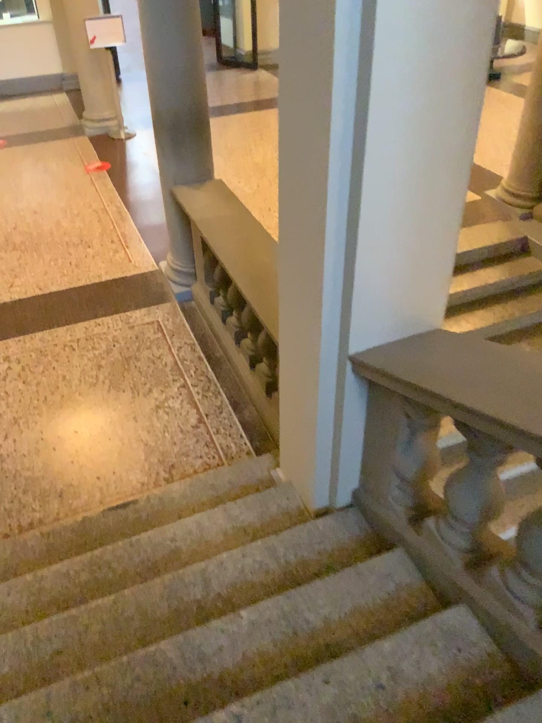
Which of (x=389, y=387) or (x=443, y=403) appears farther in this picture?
(x=389, y=387)

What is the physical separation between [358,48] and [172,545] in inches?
79.7

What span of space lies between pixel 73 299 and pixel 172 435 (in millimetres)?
1699

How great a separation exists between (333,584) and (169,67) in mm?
3280

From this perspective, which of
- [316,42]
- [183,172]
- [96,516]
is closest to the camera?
[316,42]

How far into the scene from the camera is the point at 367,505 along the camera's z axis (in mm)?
2363

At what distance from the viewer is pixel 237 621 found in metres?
1.96

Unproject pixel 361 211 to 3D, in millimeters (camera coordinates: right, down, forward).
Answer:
(266, -413, 1740)

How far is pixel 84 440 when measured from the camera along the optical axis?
137 inches

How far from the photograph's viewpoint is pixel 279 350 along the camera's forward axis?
2.44 m

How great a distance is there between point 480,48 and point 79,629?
223 centimetres

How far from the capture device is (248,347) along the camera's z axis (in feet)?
12.0

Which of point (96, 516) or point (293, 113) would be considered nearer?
point (293, 113)

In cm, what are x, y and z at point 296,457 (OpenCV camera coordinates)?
(12, 45, 262)

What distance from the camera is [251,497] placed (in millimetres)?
2852

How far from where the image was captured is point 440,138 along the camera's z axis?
5.46 feet

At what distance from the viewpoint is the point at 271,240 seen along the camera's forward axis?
344 centimetres

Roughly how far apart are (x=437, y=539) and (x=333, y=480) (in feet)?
1.66

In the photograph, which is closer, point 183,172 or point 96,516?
point 96,516

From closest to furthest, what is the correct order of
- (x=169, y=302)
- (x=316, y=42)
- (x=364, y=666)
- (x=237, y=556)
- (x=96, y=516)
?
(x=316, y=42)
(x=364, y=666)
(x=237, y=556)
(x=96, y=516)
(x=169, y=302)

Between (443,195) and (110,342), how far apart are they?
3.00 metres

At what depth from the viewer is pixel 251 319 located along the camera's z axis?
11.8 feet

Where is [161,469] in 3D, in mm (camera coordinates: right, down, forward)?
(-600, 633, 3293)
